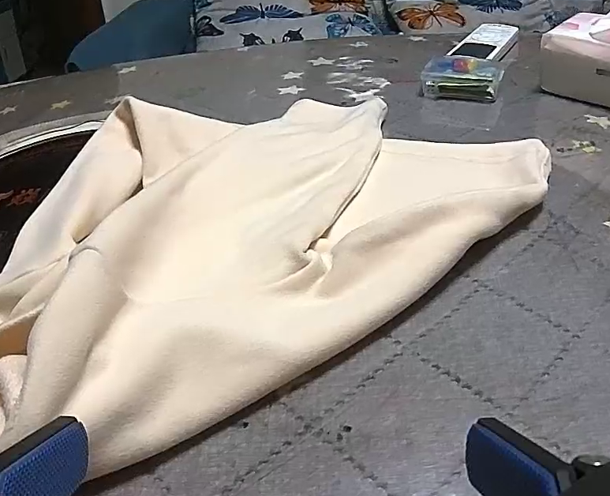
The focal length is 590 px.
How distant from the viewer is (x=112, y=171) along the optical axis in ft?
1.100

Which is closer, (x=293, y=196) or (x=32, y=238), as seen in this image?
(x=32, y=238)

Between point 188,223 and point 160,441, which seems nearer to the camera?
point 160,441

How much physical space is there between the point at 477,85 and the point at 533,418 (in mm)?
328

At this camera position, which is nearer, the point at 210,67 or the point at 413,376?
the point at 413,376

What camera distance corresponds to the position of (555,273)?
0.268 meters

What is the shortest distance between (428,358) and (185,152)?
0.208m

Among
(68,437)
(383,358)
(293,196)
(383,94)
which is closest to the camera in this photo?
(68,437)

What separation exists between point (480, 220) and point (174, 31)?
5.501 ft

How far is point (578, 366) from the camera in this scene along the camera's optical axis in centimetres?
21.8

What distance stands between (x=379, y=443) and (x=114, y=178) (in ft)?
0.729

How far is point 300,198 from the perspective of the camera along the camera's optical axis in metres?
0.322

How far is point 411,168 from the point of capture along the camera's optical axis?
35.1 cm

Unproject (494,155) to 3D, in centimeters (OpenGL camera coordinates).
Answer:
(11.7, 5.7, -34.7)

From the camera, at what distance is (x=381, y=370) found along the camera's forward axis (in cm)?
22.9

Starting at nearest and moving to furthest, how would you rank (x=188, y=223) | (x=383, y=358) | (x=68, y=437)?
(x=68, y=437)
(x=383, y=358)
(x=188, y=223)

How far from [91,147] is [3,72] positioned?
3.373 meters

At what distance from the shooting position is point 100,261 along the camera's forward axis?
208 millimetres

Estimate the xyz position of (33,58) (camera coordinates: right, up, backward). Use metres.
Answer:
(-1.804, 1.297, -3.515)

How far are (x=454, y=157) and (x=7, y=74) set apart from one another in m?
3.527

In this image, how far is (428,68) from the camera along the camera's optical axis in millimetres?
487

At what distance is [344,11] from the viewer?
1881 mm

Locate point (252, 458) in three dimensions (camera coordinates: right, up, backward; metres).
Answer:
(-0.018, -0.074, -0.198)
